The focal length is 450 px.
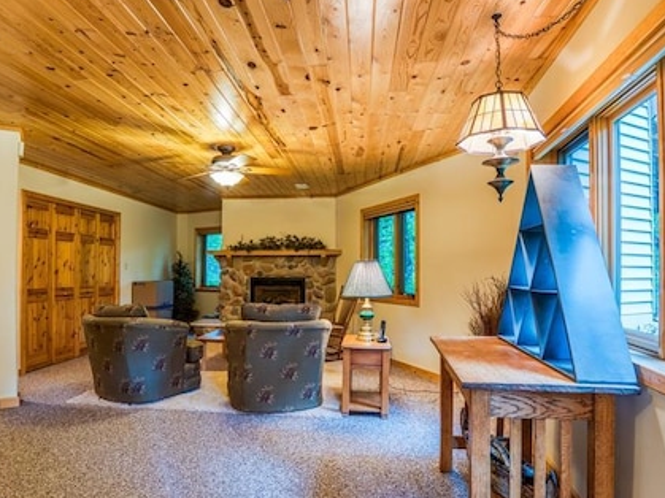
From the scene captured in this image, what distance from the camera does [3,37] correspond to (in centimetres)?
229

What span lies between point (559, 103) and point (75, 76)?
9.26 feet

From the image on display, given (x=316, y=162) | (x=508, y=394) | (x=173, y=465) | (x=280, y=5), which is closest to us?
(x=508, y=394)

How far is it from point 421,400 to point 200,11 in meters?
3.42

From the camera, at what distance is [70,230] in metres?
5.53

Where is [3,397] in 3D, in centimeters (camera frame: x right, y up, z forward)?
(-273, -123, 358)

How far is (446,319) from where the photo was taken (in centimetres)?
457

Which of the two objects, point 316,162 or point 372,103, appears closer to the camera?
point 372,103

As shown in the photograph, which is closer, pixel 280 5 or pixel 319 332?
pixel 280 5

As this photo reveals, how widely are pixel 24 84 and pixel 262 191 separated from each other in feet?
12.5

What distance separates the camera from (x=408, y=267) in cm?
551

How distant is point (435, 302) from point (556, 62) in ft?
8.95

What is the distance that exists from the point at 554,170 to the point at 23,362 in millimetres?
5376

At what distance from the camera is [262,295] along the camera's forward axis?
6742 mm

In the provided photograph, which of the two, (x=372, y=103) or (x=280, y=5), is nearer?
(x=280, y=5)

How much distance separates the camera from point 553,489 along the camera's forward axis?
2.04 m

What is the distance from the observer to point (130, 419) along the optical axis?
337 centimetres

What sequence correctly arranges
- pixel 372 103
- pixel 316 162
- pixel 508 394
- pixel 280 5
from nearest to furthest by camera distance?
pixel 508 394
pixel 280 5
pixel 372 103
pixel 316 162

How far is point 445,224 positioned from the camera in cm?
463

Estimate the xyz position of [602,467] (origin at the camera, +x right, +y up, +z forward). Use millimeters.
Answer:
(977, -795, 1643)

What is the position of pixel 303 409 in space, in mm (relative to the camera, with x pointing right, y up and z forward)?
(-241, -1341, 3675)

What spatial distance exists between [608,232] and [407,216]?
11.0 ft

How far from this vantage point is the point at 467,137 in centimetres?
216
